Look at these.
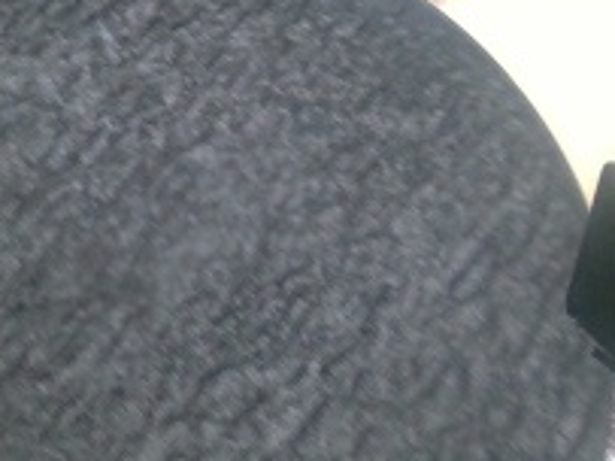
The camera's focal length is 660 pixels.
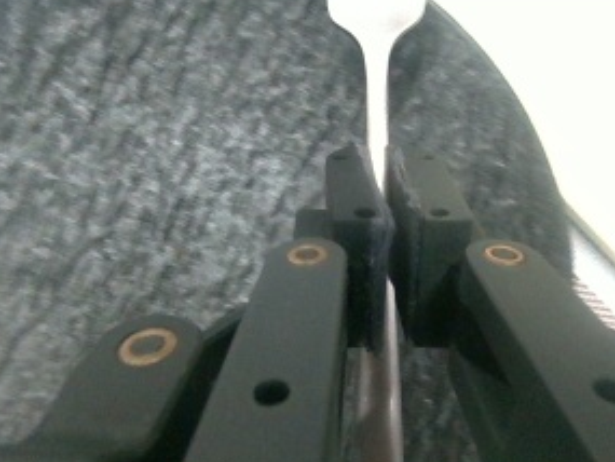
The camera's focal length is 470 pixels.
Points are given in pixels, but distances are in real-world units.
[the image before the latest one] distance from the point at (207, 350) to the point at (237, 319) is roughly 0.4 inches
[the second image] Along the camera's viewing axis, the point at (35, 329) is 5.5 inches out.
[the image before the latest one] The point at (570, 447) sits 6.3 inches from the camera.
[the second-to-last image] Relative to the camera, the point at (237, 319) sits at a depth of 6.3 inches.
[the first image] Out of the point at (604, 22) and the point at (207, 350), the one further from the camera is the point at (604, 22).
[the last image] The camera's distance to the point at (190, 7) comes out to 5.5 inches.
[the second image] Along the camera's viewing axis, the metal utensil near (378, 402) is 3.6 inches out.
